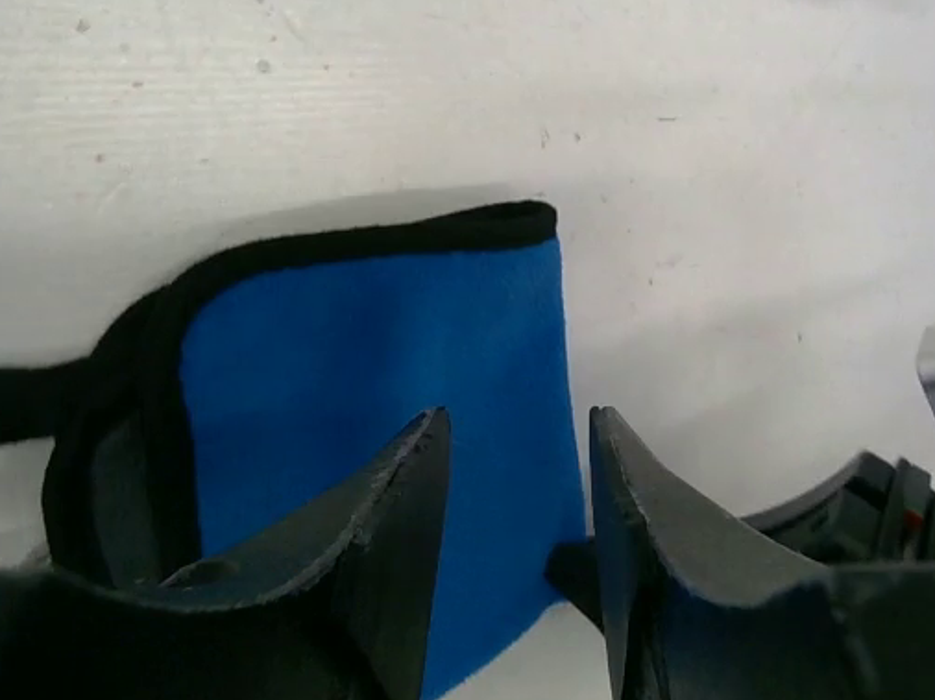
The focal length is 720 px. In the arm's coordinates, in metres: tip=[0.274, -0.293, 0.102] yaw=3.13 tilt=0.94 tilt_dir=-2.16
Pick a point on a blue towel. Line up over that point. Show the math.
Blue towel: at (383, 348)
Spot straight below the gripper: (368, 360)
Gap right in the picture ≈ 0.005 m
Gap up in the picture ≈ 0.004 m
Picture right, in the arm's axes = (cos(yaw), sin(yaw)) = (cos(3.13), sin(3.13)) = (-1.000, 0.012)
Picture up, in the arm's axes = (-sin(yaw), cos(yaw)) = (-0.012, -1.000)
Move = gap right × picture right + gap up × picture up = 0.005 × (-1.000, 0.012) + 0.004 × (-0.012, -1.000) = (-0.005, -0.004) m
Goal = tip + move = (0.274, -0.293) + (-0.005, -0.004) = (0.269, -0.297) m
Length of the move = √((-0.005)² + (-0.004)²) = 0.006 m
Already lined up (within 0.02 m)? 0.006 < 0.02, so yes
